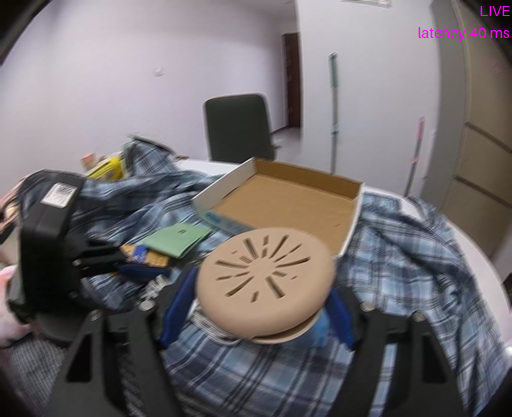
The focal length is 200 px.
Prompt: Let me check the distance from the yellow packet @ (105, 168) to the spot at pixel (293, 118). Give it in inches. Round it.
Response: Close to 162 in.

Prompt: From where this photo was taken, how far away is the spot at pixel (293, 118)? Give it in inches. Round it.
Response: Maybe 149 in.

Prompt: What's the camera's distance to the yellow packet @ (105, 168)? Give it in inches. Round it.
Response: Looks like 13 in.

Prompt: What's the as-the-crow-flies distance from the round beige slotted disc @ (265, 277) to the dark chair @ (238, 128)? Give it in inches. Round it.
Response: They're about 42 in apart.

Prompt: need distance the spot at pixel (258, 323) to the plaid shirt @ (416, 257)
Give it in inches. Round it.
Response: About 11 in.

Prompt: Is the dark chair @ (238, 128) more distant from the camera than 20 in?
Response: Yes

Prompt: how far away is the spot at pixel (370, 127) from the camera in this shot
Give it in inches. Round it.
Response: The depth is 41 in.

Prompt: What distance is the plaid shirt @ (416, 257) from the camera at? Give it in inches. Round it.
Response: Roughly 8 in.

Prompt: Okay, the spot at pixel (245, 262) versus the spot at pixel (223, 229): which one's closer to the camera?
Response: The spot at pixel (245, 262) is nearer the lens.

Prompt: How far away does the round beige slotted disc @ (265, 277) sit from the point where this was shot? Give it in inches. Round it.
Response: Depth: 4 in.

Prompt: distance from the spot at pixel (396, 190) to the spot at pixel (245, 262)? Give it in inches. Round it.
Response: About 57 in apart.

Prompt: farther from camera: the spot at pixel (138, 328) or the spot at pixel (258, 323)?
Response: My answer is the spot at pixel (258, 323).

